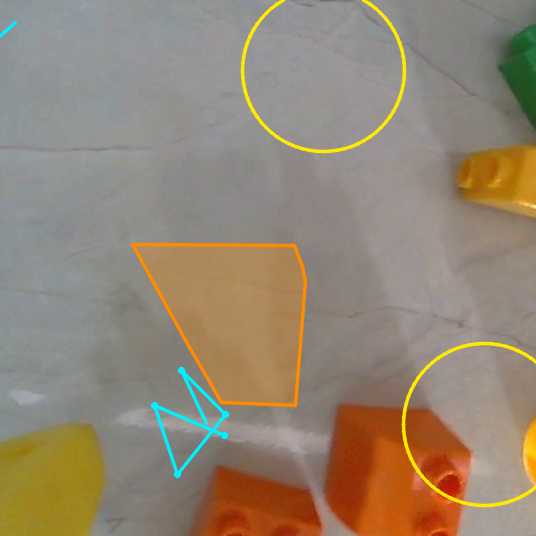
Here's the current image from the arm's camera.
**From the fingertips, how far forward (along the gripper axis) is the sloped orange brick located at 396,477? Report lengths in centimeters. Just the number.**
3.5

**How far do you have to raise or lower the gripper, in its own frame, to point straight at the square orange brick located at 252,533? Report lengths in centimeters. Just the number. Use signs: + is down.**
+5.9

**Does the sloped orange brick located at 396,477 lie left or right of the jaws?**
right

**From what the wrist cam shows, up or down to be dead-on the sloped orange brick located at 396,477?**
down

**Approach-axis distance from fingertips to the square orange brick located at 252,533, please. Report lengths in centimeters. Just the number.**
2.7

